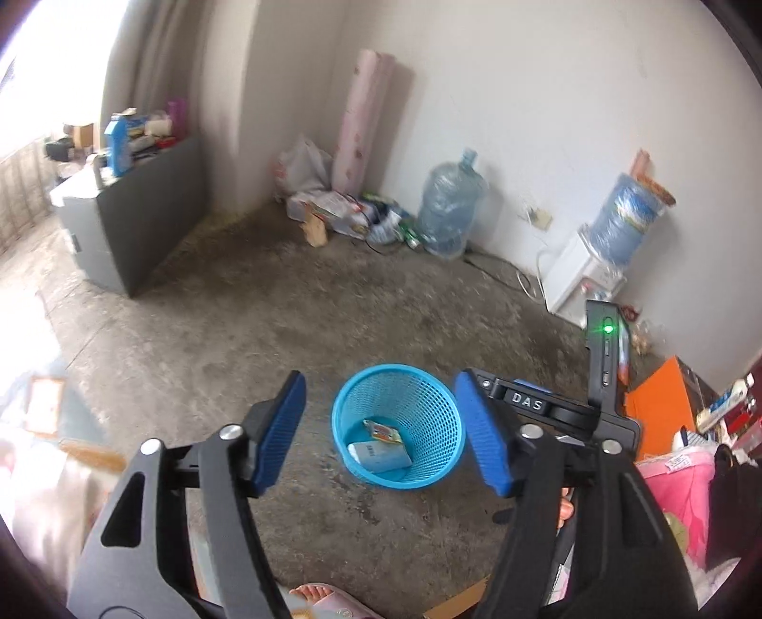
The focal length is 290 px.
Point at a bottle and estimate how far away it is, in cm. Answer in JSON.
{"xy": [453, 190], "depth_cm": 114.1}
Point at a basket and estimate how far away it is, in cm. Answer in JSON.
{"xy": [406, 398], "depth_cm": 64.9}
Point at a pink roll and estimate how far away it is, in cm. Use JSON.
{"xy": [374, 67], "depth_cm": 93.9}
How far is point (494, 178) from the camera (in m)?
1.26
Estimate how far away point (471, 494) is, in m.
0.62
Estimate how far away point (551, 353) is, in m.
1.06
